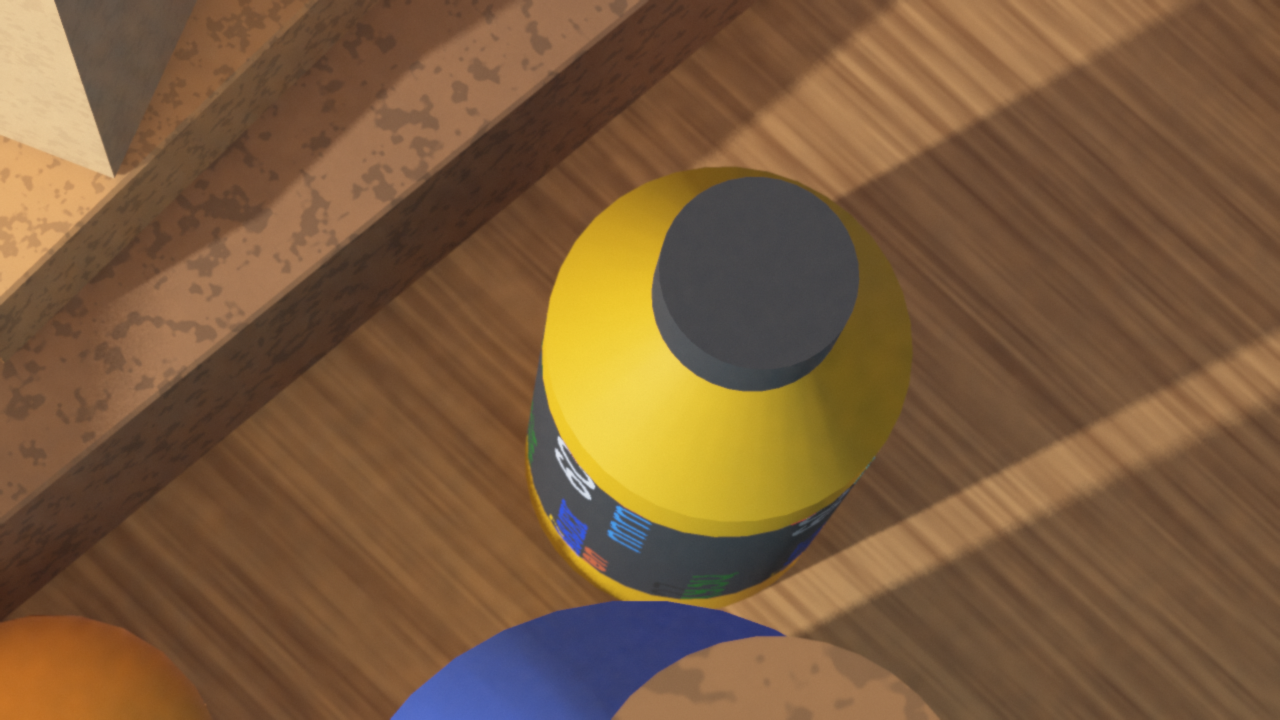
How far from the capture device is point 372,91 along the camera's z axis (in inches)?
18.05

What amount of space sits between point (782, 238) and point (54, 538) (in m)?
0.156

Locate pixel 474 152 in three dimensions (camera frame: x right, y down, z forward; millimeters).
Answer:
(-30, -37, 464)

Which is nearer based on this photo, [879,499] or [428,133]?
[428,133]

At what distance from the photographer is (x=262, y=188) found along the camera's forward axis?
45.2 centimetres

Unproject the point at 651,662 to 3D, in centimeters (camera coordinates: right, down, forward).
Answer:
(0.1, 3.2, 27.9)

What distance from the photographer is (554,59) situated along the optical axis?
0.463 meters

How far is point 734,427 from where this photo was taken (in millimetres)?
401

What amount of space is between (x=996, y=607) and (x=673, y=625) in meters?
0.217

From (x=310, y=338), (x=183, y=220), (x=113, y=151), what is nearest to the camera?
(x=113, y=151)

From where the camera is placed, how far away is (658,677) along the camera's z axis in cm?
18.9

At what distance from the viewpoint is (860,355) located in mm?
408

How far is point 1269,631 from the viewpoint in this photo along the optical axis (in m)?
0.505

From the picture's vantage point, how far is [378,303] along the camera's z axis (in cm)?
50.1

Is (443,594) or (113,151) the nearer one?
(113,151)

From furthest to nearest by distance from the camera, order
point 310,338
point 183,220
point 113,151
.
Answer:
point 310,338
point 183,220
point 113,151

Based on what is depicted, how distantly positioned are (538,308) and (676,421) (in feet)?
0.366

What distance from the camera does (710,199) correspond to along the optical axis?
0.388 m

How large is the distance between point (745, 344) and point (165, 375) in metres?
0.113

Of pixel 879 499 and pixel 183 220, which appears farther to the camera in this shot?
pixel 879 499

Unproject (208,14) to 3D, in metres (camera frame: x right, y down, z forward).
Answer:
(-0.072, -0.058, 0.432)

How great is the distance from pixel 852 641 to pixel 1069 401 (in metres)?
0.066

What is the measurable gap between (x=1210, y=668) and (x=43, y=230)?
0.236 m
